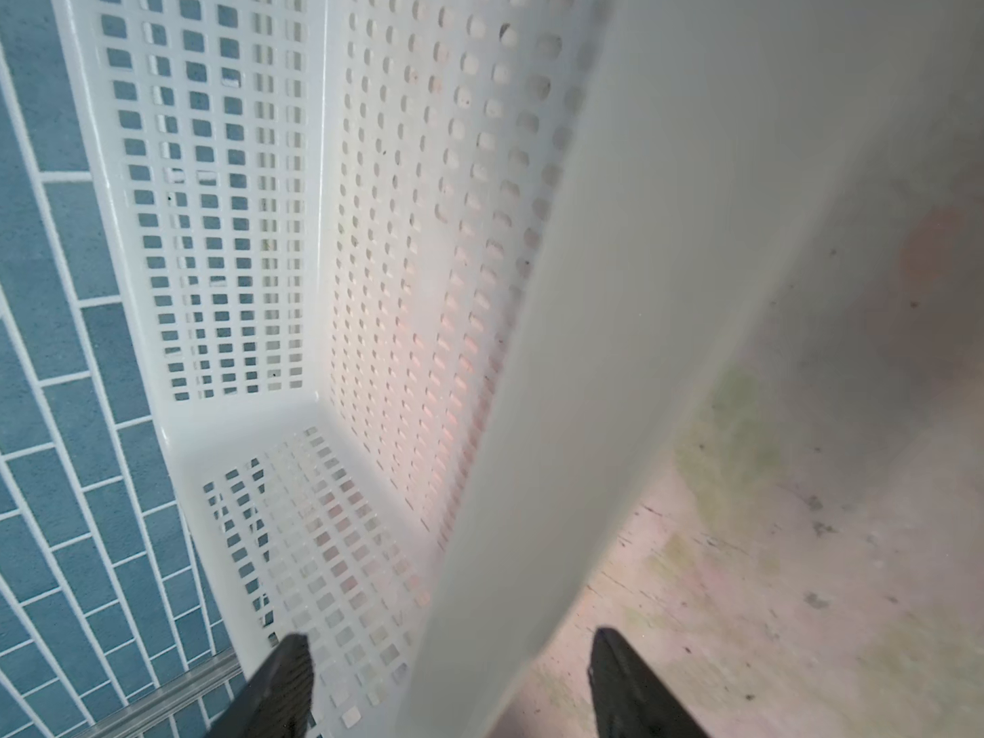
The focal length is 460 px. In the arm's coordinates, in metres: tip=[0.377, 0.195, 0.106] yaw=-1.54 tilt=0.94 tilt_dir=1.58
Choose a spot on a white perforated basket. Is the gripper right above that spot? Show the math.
White perforated basket: at (326, 120)
Spot straight below the gripper: (668, 490)
Gap right in the image: about -0.203 m
Gap up in the image: about 0.102 m
Image right, in the arm's axes = (cos(yaw), sin(yaw)) = (cos(-1.54), sin(-1.54)) = (0.031, -1.000)
Image up, in the arm's axes = (-sin(yaw), cos(yaw)) = (1.000, 0.031)
Move = gap right * image right + gap up * image up = -0.203 * (0.031, -1.000) + 0.102 * (1.000, 0.031) = (0.096, 0.206) m
Target = tip + move = (0.377, 0.195) + (0.096, 0.206) = (0.473, 0.401) m
Distance to move = sqrt(0.096^2 + 0.206^2) = 0.227 m
Lined up (within 0.02 m)? 0.227 >= 0.02, so no
